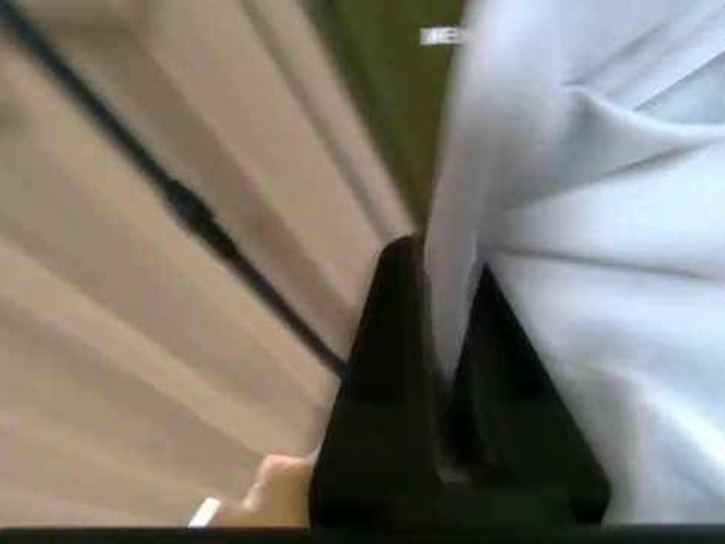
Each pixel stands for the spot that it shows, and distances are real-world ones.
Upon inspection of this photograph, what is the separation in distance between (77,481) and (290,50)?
3.012 feet

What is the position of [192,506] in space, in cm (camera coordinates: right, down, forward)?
(-41.3, 57.6, 122.2)

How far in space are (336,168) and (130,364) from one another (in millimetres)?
498

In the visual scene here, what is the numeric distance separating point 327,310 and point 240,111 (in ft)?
1.409

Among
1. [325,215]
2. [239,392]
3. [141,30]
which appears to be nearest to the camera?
[141,30]

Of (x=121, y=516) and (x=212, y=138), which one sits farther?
(x=121, y=516)

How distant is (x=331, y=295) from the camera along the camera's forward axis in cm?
94.5

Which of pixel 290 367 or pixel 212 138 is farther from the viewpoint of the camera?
pixel 290 367

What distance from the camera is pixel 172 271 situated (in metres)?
0.787

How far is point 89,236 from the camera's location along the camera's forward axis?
0.699 meters

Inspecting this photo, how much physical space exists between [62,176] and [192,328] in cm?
33.9

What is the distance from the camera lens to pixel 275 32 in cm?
60.2

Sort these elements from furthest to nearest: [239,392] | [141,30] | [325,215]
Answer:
[239,392]
[325,215]
[141,30]

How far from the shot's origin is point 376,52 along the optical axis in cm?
67.3

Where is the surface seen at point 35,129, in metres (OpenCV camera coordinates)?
(-0.377, -0.166, 0.588)

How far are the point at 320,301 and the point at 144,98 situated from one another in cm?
47.4

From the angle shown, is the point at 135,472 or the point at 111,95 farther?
the point at 135,472

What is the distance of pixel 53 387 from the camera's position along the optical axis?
32.92 inches

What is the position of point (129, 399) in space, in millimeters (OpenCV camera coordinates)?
(-426, 235, 926)

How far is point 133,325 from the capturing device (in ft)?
2.698

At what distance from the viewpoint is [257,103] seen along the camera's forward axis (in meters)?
0.659

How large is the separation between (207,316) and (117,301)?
0.148m

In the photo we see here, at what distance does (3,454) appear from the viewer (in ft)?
2.877
